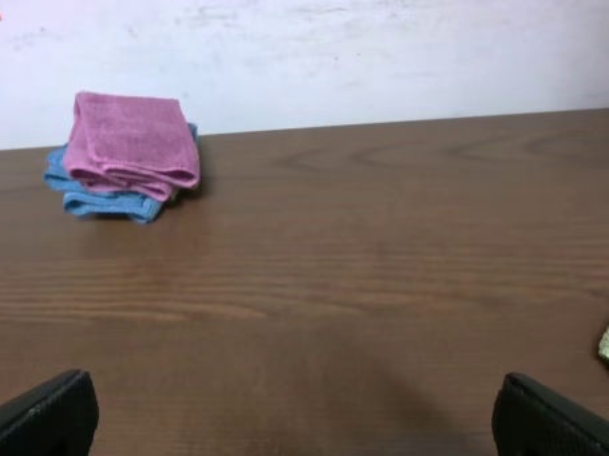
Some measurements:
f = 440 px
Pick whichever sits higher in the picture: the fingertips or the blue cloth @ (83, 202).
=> the blue cloth @ (83, 202)
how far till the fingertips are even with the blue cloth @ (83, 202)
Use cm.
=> 33.9
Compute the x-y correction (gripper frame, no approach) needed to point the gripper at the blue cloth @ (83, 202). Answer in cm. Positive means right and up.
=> (-20.9, -8.5)
